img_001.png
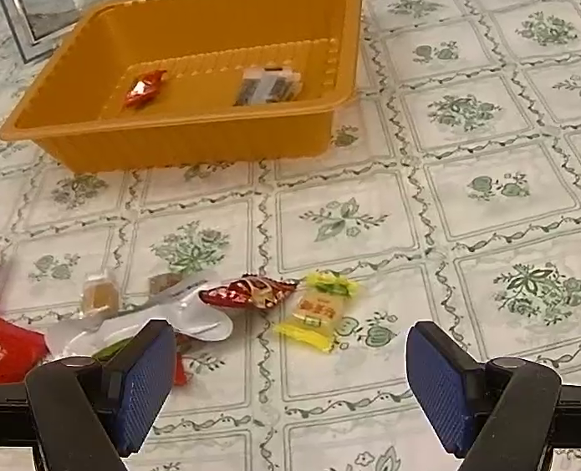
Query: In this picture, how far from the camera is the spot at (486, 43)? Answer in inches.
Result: 19.3 in
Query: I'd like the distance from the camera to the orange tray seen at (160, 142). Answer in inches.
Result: 17.1 in
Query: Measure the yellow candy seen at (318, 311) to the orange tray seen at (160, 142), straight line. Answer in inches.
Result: 7.3 in
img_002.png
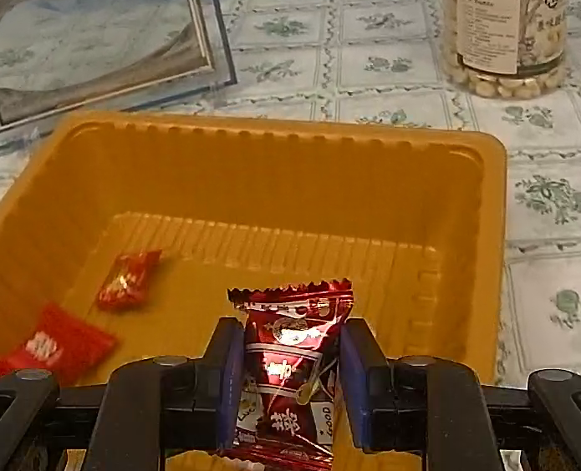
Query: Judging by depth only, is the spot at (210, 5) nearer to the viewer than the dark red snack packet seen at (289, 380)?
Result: no
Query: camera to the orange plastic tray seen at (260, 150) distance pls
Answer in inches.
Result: 13.8 in
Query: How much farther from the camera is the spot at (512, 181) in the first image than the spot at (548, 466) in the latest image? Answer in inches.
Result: 11.9 in
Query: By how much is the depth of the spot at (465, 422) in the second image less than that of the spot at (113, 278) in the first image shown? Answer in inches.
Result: 12.4 in
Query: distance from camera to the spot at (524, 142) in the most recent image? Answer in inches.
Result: 16.1 in
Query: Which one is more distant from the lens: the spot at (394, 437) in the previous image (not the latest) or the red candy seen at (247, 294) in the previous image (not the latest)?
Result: the red candy seen at (247, 294) in the previous image (not the latest)
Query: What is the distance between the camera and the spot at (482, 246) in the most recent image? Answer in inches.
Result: 10.5 in
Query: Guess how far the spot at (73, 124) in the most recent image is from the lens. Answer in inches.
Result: 14.9 in
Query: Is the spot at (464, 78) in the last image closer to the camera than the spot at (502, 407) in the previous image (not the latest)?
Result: no
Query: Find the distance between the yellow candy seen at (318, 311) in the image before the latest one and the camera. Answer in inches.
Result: 12.9 in
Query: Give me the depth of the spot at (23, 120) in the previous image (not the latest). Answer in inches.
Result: 17.9 in
